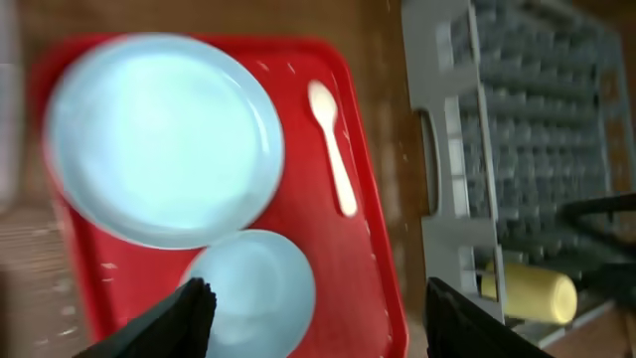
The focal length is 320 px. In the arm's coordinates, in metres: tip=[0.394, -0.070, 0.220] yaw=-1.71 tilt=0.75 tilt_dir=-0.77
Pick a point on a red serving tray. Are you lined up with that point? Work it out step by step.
Red serving tray: pixel (129, 273)
Where the gripper would land if lowered vertically: (199, 246)
Offset right in the picture ≈ -0.051 m
Offset up in the picture ≈ -0.023 m
Picture right, in the arm's axes = (cos(yaw), sin(yaw)) = (cos(-1.71), sin(-1.71)) = (-0.139, -0.990)
Picture up, in the arm's axes = (-sin(yaw), cos(yaw)) = (0.990, -0.139)
Move = offset right · picture right + offset up · picture up = -0.051 · (-0.139, -0.990) + (-0.023) · (0.990, -0.139) = (-0.016, 0.054) m
Goal = tip + move = (0.394, -0.070) + (-0.016, 0.054) = (0.378, -0.016) m
Distance to move = √((-0.016)² + 0.054²) = 0.056 m
Lined up (within 0.02 m)? 0.056 ≥ 0.02, so no
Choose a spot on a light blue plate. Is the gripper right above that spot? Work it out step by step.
Light blue plate: pixel (164, 132)
Where the gripper would land if lowered vertically: (199, 246)
Offset right in the picture ≈ -0.033 m
Offset up in the picture ≈ 0.099 m
Picture right, in the arm's axes = (cos(yaw), sin(yaw)) = (cos(-1.71), sin(-1.71)) = (-0.139, -0.990)
Picture up, in the arm's axes = (-sin(yaw), cos(yaw)) = (0.990, -0.139)
Move = offset right · picture right + offset up · picture up = -0.033 · (-0.139, -0.990) + 0.099 · (0.990, -0.139) = (0.103, 0.019) m
Goal = tip + move = (0.394, -0.070) + (0.103, 0.019) = (0.497, -0.051) m
Distance to move = √(0.103² + 0.019²) = 0.105 m
Lined up (within 0.02 m)? 0.105 ≥ 0.02, so no
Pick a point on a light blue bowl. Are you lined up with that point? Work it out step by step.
Light blue bowl: pixel (254, 268)
Where the gripper would land if lowered vertically: (199, 246)
Offset right in the picture ≈ 0.057 m
Offset up in the picture ≈ -0.024 m
Picture right, in the arm's axes = (cos(yaw), sin(yaw)) = (cos(-1.71), sin(-1.71)) = (-0.139, -0.990)
Picture up, in the arm's axes = (-sin(yaw), cos(yaw)) = (0.990, -0.139)
Move = offset right · picture right + offset up · picture up = 0.057 · (-0.139, -0.990) + (-0.024) · (0.990, -0.139) = (-0.032, -0.053) m
Goal = tip + move = (0.394, -0.070) + (-0.032, -0.053) = (0.362, -0.123) m
Distance to move = √((-0.032)² + (-0.053)²) = 0.062 m
Lined up (within 0.02 m)? 0.062 ≥ 0.02, so no
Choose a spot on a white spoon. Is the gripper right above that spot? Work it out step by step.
White spoon: pixel (321, 98)
Where the gripper would land if lowered vertically: (199, 246)
Offset right in the picture ≈ 0.127 m
Offset up in the picture ≈ 0.161 m
Picture right, in the arm's axes = (cos(yaw), sin(yaw)) = (cos(-1.71), sin(-1.71)) = (-0.139, -0.990)
Picture up, in the arm's axes = (-sin(yaw), cos(yaw)) = (0.990, -0.139)
Move = offset right · picture right + offset up · picture up = 0.127 · (-0.139, -0.990) + 0.161 · (0.990, -0.139) = (0.142, -0.148) m
Goal = tip + move = (0.394, -0.070) + (0.142, -0.148) = (0.536, -0.218) m
Distance to move = √(0.142² + (-0.148)²) = 0.205 m
Lined up (within 0.02 m)? 0.205 ≥ 0.02, so no
